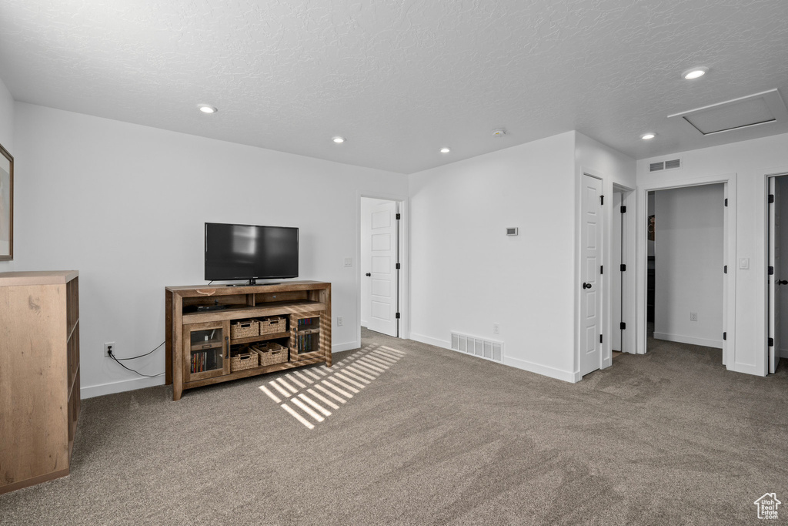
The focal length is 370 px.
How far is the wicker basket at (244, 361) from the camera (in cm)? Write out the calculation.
Edges: (230, 359), (258, 359)
Actual size ≈ 27.0 cm
Apparent size = 258 − 230 = 28 px
Distance from the camera = focal length × actual size ÷ apparent size = 370 × 27.0 ÷ 28 = 356.8 cm
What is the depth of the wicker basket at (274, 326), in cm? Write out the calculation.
Edges: (259, 326), (286, 323)
Actual size ≈ 27.6 cm
Apparent size = √((286 − 259)² + (326 − 323)²) = 27 px
Distance from the camera = focal length × actual size ÷ apparent size = 370 × 27.6 ÷ 27 = 378.2 cm
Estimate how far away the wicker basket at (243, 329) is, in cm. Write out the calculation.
Edges: (230, 330), (259, 327)
Actual size ≈ 27.5 cm
Apparent size = √((259 − 230)² + (330 − 327)²) = 29 px
Distance from the camera = focal length × actual size ÷ apparent size = 370 × 27.5 ÷ 29 = 350.9 cm
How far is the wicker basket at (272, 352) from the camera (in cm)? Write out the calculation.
Edges: (251, 346), (287, 360)
Actual size ≈ 39.6 cm
Apparent size = √((287 − 251)² + (360 − 346)²) = 39 px
Distance from the camera = focal length × actual size ÷ apparent size = 370 × 39.6 ÷ 39 = 375.7 cm
